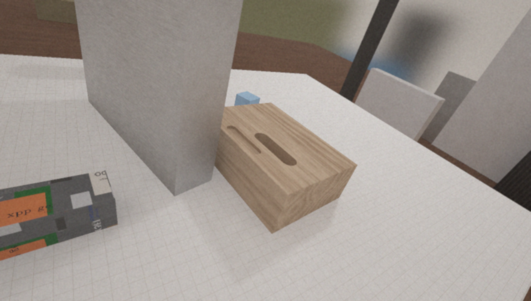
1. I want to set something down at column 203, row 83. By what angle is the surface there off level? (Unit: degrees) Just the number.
90
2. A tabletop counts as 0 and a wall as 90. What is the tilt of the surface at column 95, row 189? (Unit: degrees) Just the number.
0
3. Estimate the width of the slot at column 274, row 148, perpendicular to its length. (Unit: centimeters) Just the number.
1.6
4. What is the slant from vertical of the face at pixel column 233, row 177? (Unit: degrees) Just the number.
0
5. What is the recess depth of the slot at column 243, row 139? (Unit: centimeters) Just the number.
0.3
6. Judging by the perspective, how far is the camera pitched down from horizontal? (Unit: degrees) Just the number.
32
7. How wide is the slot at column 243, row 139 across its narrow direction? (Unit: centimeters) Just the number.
1.0
